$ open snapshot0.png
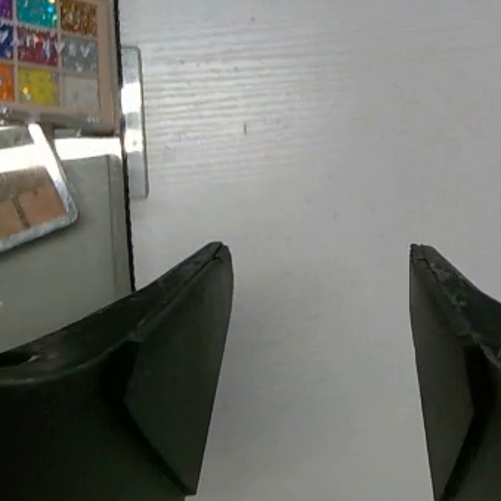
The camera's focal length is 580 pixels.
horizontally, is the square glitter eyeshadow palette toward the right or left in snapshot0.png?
Left

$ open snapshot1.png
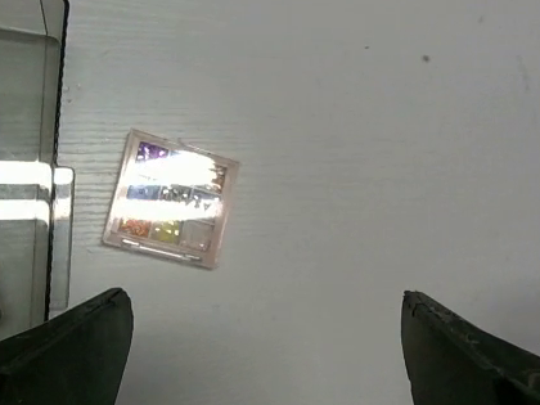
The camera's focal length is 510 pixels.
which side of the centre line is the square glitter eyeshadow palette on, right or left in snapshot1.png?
Left

